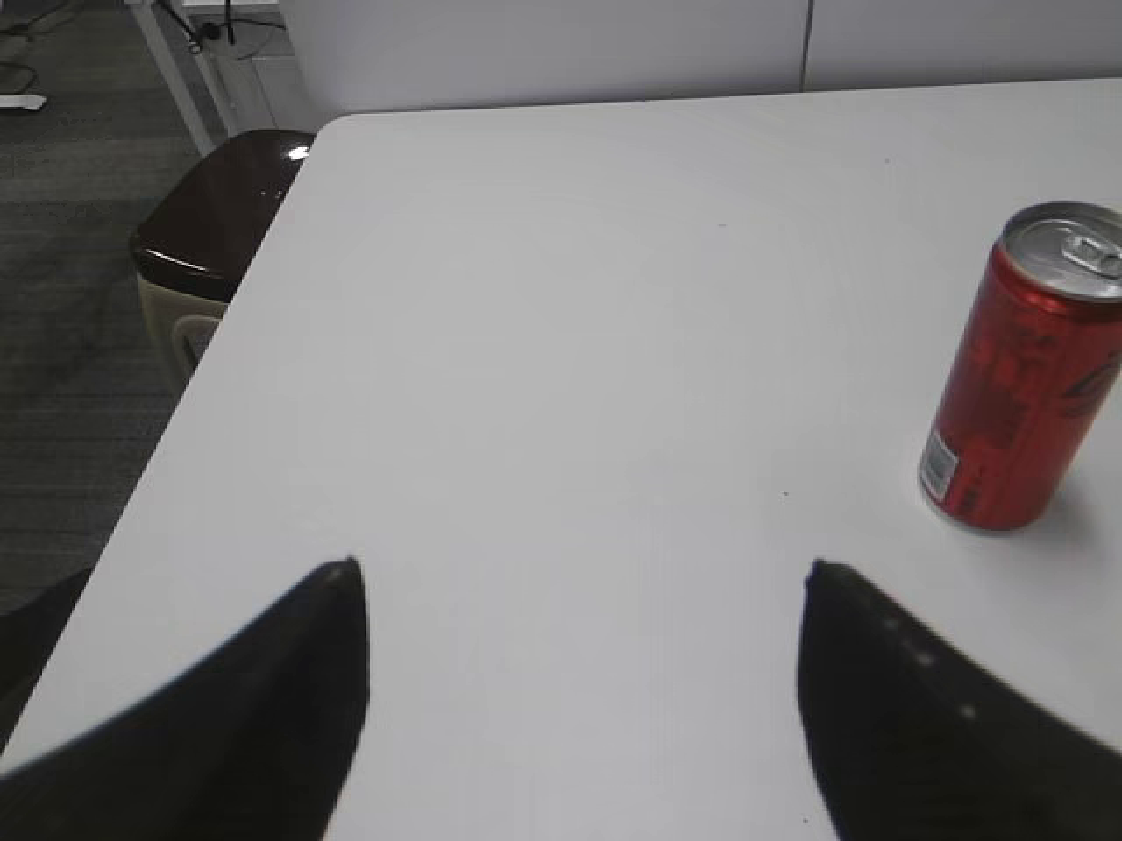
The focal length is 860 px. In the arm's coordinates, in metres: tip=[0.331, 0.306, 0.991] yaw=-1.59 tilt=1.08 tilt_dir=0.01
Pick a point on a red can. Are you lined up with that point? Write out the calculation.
Red can: at (1021, 395)
Going straight down, the gripper lands: below the image
Error right in the image ≈ 0.160 m
Error up in the image ≈ 0.161 m
Image right, in the arm's axes = (cos(yaw), sin(yaw)) = (cos(-1.59), sin(-1.59)) = (-0.019, -1.000)
Image up, in the arm's axes = (-sin(yaw), cos(yaw)) = (1.000, -0.019)
Move = error right × image right + error up × image up = 0.160 × (-0.019, -1.000) + 0.161 × (1.000, -0.019) = (0.158, -0.163) m
Goal = tip + move = (0.331, 0.306) + (0.158, -0.163) = (0.489, 0.143) m
Distance to move = √(0.158² + (-0.163)²) = 0.227 m
Lined up (within 0.02 m)? 0.227 ≥ 0.02, so no
